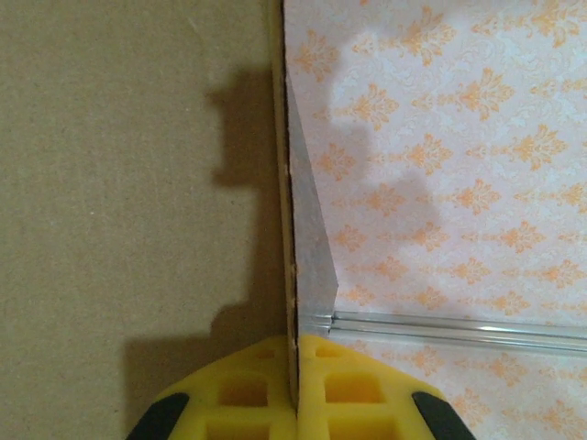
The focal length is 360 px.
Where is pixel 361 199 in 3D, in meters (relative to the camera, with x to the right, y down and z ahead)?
(0.096, -0.026, 0.533)

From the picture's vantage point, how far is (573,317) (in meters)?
0.561

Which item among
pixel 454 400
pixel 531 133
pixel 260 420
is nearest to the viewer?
pixel 260 420

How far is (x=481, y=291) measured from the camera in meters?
0.583

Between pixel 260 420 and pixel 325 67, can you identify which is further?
pixel 325 67

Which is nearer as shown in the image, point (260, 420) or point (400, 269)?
point (260, 420)

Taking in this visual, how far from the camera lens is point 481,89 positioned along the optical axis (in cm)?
39.8

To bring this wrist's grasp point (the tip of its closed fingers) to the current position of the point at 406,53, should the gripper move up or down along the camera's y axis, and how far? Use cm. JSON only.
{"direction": "up", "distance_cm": 21.7}

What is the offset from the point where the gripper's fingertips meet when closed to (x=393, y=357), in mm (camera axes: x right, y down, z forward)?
(172, 215, 543)

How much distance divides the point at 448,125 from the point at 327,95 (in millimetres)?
151

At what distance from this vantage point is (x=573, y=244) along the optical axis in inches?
19.07

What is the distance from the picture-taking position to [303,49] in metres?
0.419

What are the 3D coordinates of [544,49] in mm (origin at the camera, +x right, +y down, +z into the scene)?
(250, -170, 359)

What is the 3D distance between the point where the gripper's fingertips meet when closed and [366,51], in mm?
390

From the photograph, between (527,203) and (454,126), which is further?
(527,203)

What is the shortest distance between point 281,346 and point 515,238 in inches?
20.69

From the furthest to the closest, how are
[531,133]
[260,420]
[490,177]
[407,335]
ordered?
[407,335]
[490,177]
[531,133]
[260,420]

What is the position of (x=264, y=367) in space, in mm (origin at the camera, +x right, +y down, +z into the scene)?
(-7, 31, 73)

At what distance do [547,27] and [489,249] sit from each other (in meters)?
0.299

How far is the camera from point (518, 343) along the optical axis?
0.586 metres

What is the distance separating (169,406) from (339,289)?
631 mm

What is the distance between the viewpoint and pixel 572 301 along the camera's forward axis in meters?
0.543

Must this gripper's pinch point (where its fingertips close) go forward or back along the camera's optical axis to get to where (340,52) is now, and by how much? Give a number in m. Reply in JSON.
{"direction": "forward", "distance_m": 0.318}

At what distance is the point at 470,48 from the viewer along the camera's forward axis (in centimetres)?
37.6

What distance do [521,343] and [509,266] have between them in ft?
0.489

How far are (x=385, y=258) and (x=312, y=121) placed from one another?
0.867 feet

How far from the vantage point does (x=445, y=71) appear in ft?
1.301
